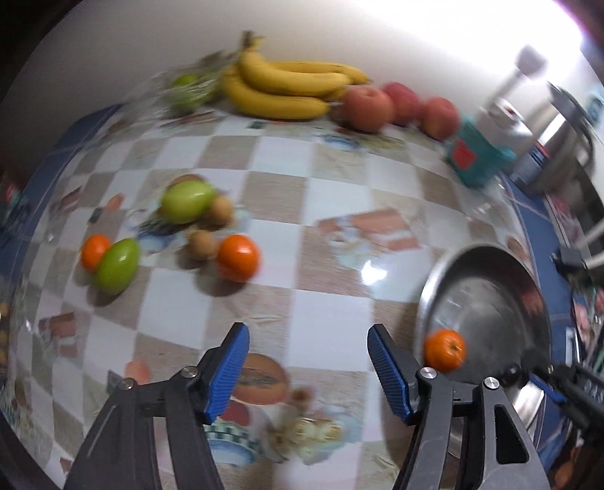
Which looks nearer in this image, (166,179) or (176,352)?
(176,352)

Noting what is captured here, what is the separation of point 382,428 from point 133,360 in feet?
0.726

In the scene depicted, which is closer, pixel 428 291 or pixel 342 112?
pixel 428 291

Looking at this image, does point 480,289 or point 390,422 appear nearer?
point 390,422

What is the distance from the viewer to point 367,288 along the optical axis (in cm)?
19.7

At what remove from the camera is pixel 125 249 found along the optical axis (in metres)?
0.160

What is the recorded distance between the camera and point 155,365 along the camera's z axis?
15.2 cm

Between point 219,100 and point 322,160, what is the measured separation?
24.0 cm

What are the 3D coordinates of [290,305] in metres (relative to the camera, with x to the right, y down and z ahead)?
(-0.013, 0.032, 0.186)

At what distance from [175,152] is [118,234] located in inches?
5.08

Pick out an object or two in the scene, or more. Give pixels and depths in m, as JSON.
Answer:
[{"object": "bowl", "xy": [471, 271], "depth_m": 0.207}]

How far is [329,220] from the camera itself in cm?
22.1

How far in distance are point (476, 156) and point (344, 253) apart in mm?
249

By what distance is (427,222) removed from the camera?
0.762 ft

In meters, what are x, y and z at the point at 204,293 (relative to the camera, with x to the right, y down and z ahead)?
(-0.086, 0.024, 0.181)

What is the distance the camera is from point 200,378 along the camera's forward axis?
0.070 metres

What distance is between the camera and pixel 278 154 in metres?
0.249

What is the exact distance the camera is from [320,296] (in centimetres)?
19.1
